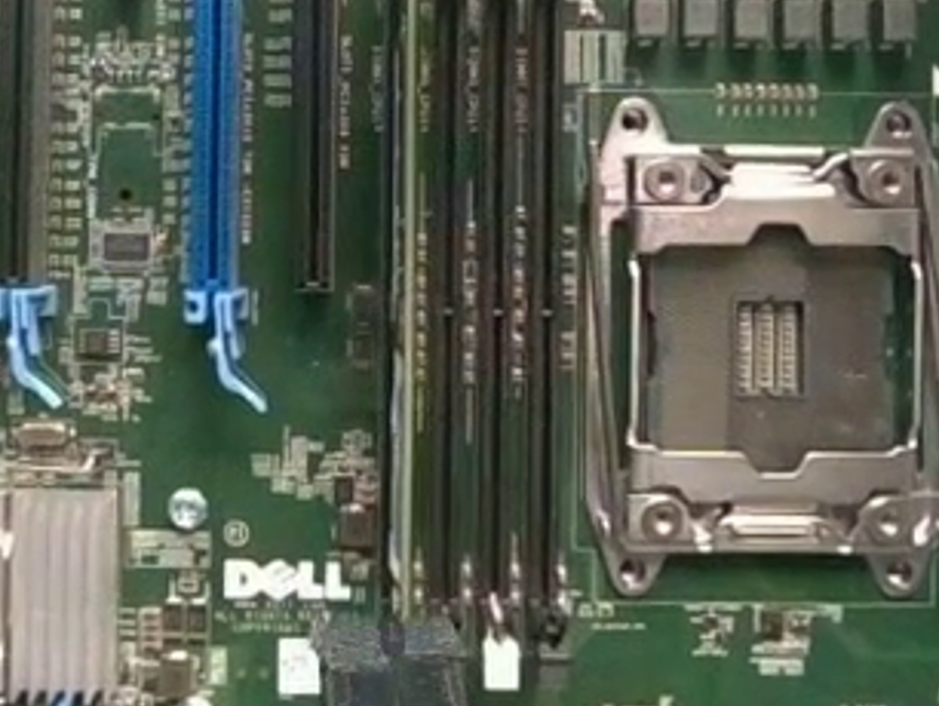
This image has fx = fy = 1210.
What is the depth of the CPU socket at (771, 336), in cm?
25.1
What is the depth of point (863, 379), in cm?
25.2
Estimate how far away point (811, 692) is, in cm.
25.3
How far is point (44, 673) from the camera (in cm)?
24.7
